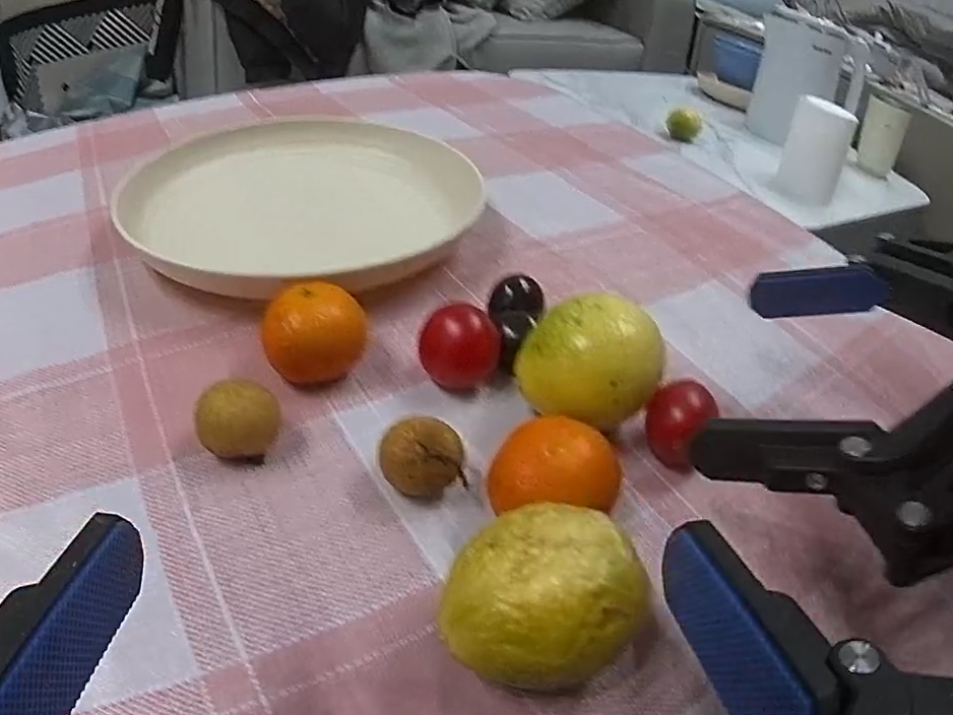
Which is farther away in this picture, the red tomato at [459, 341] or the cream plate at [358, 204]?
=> the cream plate
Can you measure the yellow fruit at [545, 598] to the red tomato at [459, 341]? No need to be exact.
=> 11 centimeters
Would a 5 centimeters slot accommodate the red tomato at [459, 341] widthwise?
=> yes
